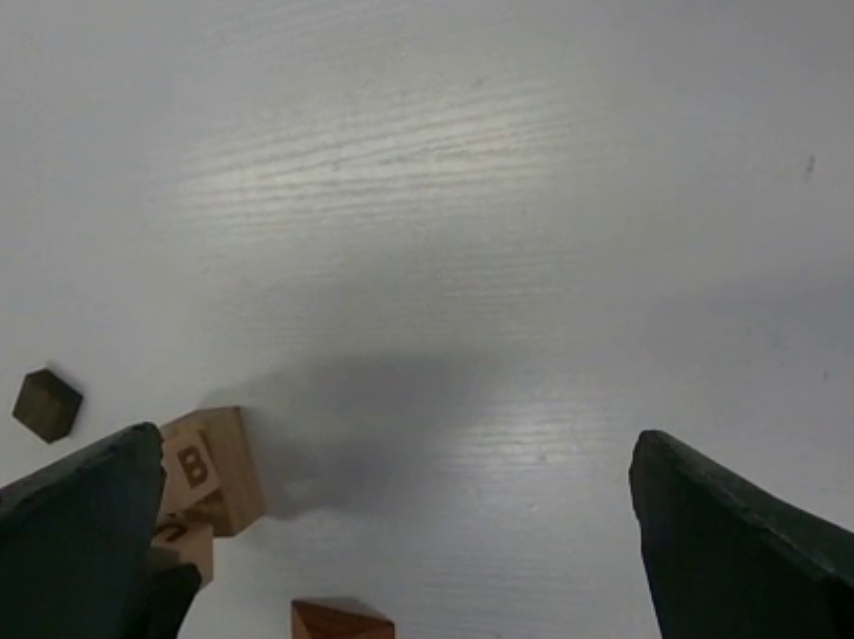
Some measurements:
For the small dark cube @ (46, 406), the width is 3.4 centimetres.
The distance from the camera to the small dark cube @ (46, 406) is 44.8 centimetres.
